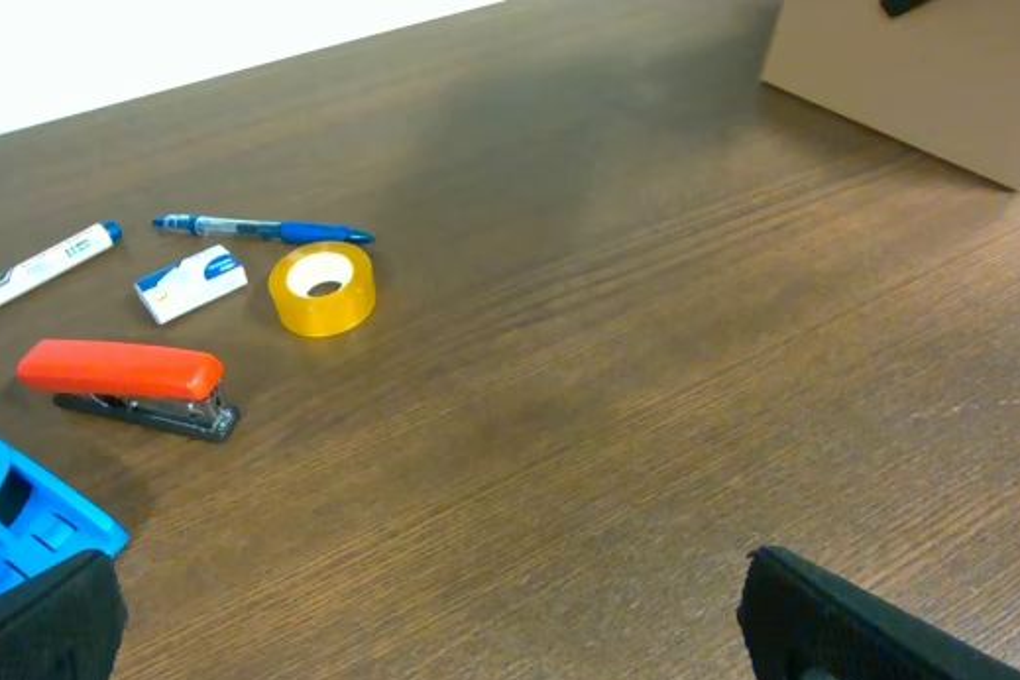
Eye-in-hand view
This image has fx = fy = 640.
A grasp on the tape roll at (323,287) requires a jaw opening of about 5.0 cm.
